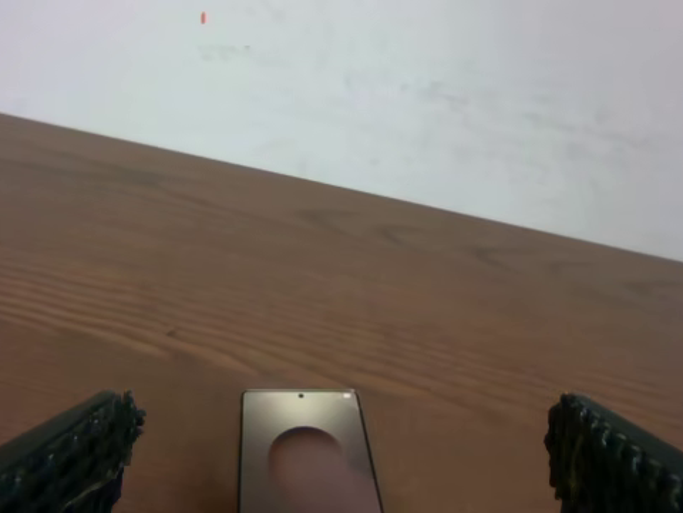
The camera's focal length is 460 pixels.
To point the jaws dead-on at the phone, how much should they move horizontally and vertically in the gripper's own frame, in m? Left by 0.020m / down by 0.151m.
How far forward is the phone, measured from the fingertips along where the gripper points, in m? 0.111m.
